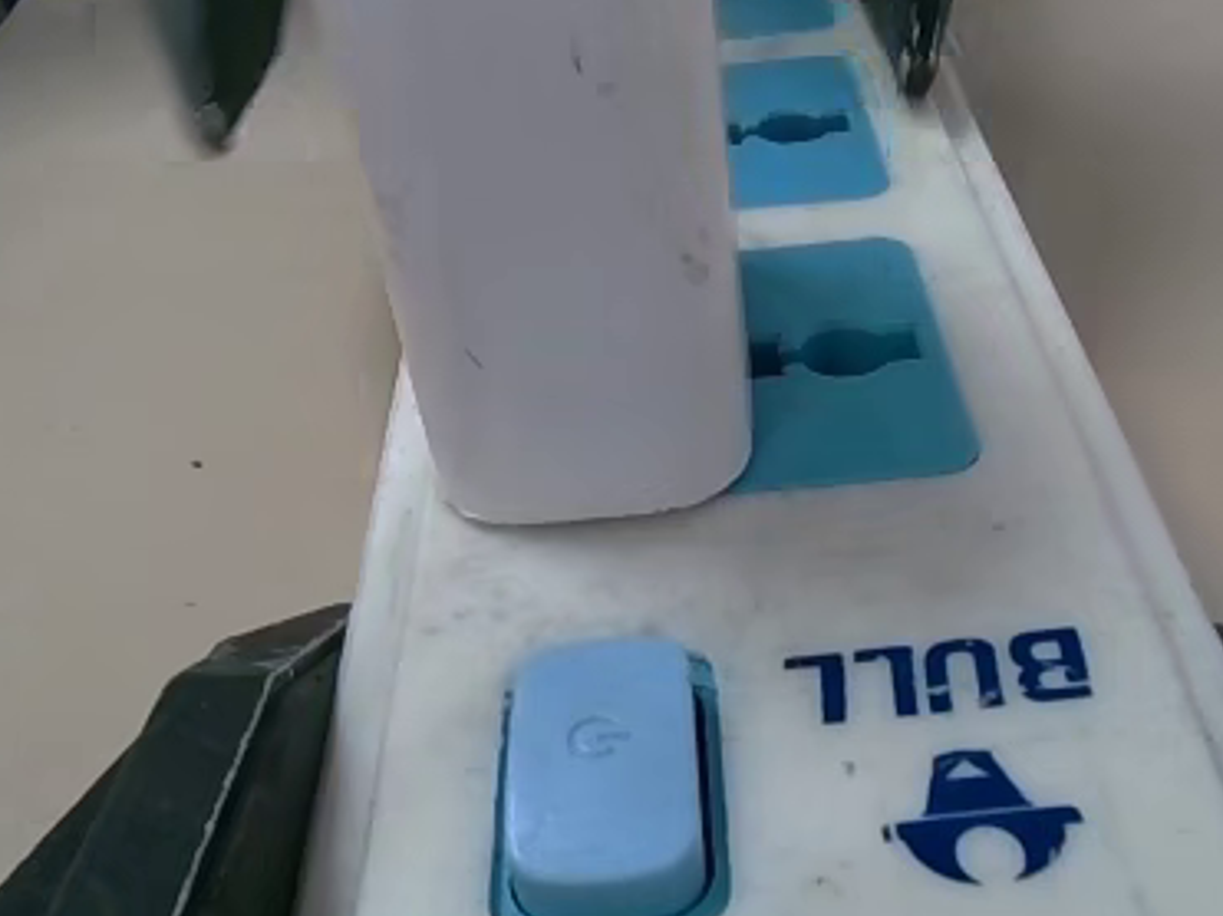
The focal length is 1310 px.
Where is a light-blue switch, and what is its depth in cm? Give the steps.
Location: (604, 851)
Opposite edges: (502, 795), (699, 775)
Apparent span = sqrt((699 - 502)^2 + (795 - 775)^2) = 198 px
Physical span ≈ 1.1 cm
Distance = focal length * physical span / apparent span = 1310 * 1.1 / 198 = 7.3 cm
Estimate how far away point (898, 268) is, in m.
0.112
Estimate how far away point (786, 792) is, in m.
0.074
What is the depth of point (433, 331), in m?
0.084
